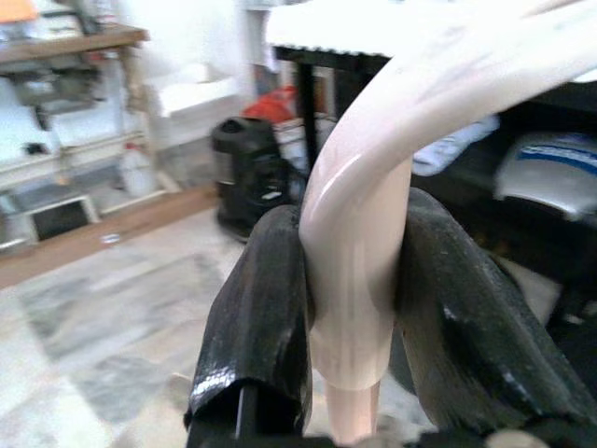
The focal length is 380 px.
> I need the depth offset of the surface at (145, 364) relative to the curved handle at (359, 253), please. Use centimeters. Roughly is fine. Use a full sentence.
The extra depth of the surface at (145, 364) over the curved handle at (359, 253) is 91 centimetres.
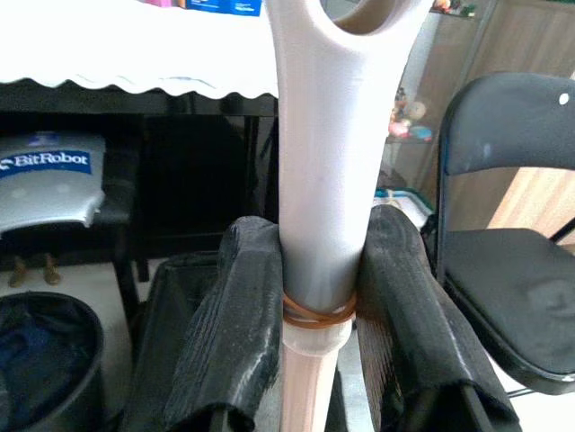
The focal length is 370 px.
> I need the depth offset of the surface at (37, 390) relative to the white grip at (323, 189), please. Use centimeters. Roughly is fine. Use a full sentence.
The extra depth of the surface at (37, 390) over the white grip at (323, 189) is 50 centimetres.
